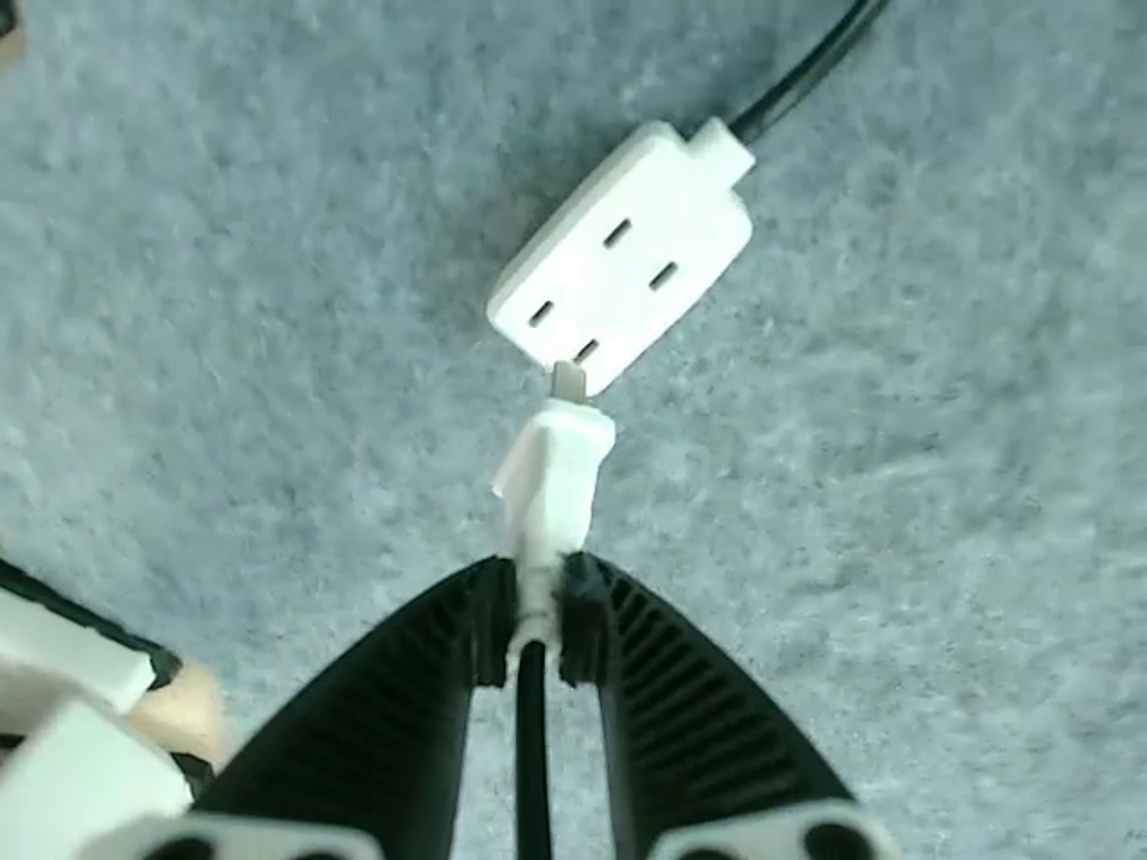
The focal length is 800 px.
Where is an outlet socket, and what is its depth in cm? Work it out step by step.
Position in the image: (622, 269)
Opposite edges: (528, 353), (739, 142)
Apparent size = √((739 − 528)² + (353 − 142)²) = 298 px
True size ≈ 5.6 cm
Depth = focal length × true size ÷ apparent size = 800 × 5.6 ÷ 298 = 15.0 cm
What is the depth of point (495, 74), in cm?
15.5
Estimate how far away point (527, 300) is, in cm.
15.7
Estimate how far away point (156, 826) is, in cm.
7.2
